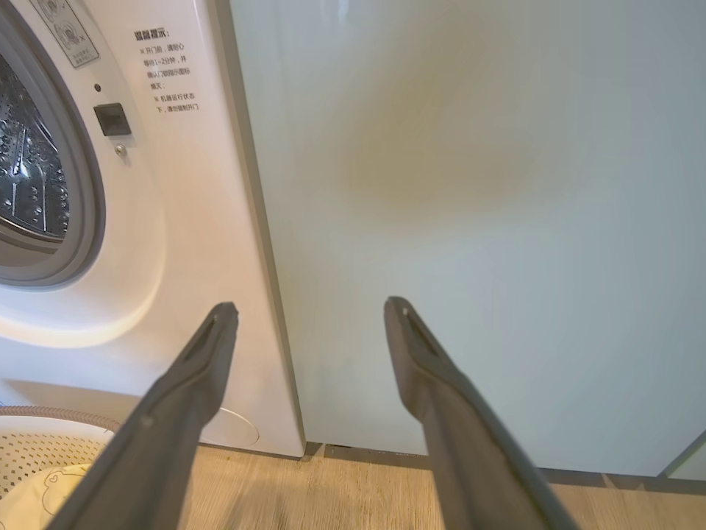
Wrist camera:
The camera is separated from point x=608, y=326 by 30.0 centimetres.
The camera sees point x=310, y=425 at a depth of 43.5 centimetres.
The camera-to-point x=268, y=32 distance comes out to 19.1 centimetres.
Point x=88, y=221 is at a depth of 29.9 centimetres.
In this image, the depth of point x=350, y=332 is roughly 32.9 centimetres.
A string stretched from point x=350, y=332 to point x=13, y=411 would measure 46.3 centimetres.
